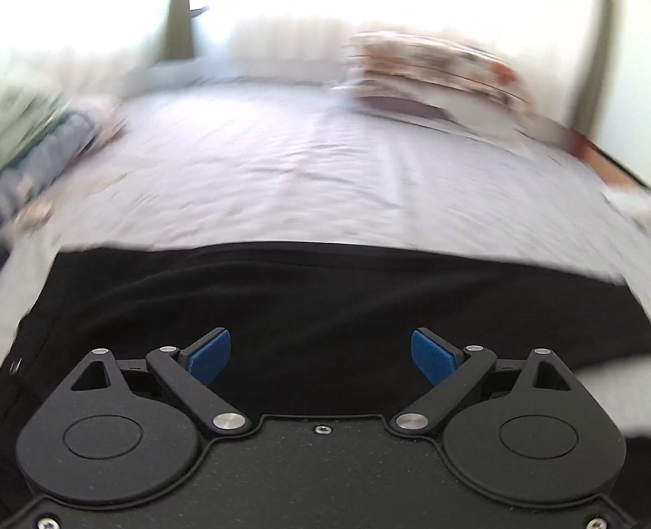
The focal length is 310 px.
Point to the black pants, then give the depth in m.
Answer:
(324, 301), 0.306 m

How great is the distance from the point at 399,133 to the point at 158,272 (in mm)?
819

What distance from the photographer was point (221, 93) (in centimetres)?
113.3

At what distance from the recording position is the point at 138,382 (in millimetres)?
81

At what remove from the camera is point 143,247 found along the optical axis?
1.198 ft

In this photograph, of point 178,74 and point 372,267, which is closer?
point 372,267

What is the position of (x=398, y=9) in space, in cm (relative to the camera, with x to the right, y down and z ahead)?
(34.8, -120.2, 107.2)

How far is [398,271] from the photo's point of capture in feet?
1.21

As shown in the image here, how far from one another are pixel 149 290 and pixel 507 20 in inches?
70.99

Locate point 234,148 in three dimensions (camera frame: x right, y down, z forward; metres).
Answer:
(-0.204, -0.259, 0.643)

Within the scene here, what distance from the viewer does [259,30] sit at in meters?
1.21

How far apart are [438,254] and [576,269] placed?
0.32 meters

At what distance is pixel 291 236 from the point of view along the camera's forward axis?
41.5cm

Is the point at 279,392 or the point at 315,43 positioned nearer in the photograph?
the point at 279,392

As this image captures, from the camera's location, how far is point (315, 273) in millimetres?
342

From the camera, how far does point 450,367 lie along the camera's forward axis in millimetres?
104

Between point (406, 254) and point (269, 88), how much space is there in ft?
3.98
